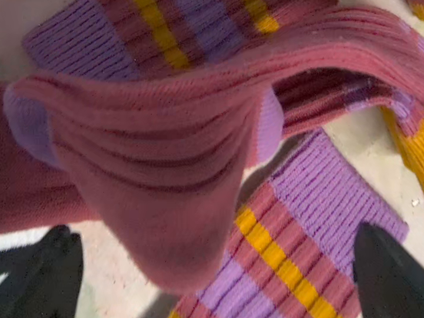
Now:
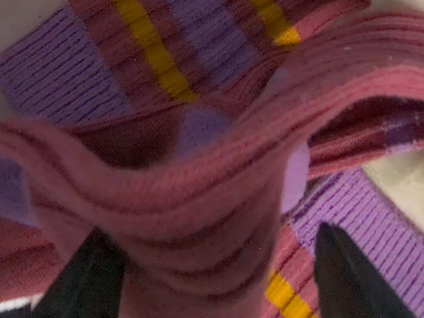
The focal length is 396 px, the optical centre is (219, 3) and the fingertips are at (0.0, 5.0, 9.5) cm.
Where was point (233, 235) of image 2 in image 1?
[211, 136]
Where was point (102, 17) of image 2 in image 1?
[118, 2]
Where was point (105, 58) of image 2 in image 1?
[120, 35]
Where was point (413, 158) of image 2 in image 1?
[372, 131]
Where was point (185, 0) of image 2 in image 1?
out of view
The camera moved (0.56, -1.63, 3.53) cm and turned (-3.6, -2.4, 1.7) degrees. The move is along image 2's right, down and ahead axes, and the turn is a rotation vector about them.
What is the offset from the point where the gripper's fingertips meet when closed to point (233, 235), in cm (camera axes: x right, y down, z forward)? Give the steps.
Match in image 1: (211, 136)
Lens distortion: small
Without the rotation = (211, 136) rotated by (3.6, 2.4, -1.7) degrees = (231, 109)
Shift in y = 109 - 235 = -126 px
Pixels from centre = 109 - 3 = 106 px
Depth = (focal length · move down - pixels from centre · move ahead) / shift = (396 · (-1.63) - 106 · 3.53) / (-126) = (-645.48 - 374.18) / (-126) = -1019.66 / (-126) = 8.1 cm
Right of the camera ≈ 0.3 cm
Down from the camera ≈ 4.4 cm
Offset = (right, down, depth) - fingertips = (0.3, 4.4, 8.1) - (0.0, 5.0, 9.5) = (0.3, -0.6, -1.4) cm
Is that point where the fingertips would close? maybe
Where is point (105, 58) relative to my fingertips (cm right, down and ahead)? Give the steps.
Match in image 1: (120, 35)
Lens distortion: small
Without the rotation = (120, 35) rotated by (3.6, 2.4, -1.7) degrees = (138, 13)
Shift in y = 13 - 58 = -45 px
Pixels from centre = 13 - 3 = 10 px
Depth = (focal length · move down - pixels from centre · move ahead) / shift = (396 · (-1.63) - 10 · 3.53) / (-45) = (-645.48 - 35.3) / (-45) = -680.78 / (-45) = 15.1 cm
Right of the camera ≈ -4.4 cm
Down from the camera ≈ 1.9 cm
Offset = (right, down, depth) - fingertips = (-4.4, 1.9, 15.1) - (0.0, 5.0, 9.5) = (-4.4, -3.1, 5.6) cm
Is that point where the fingertips would close? no
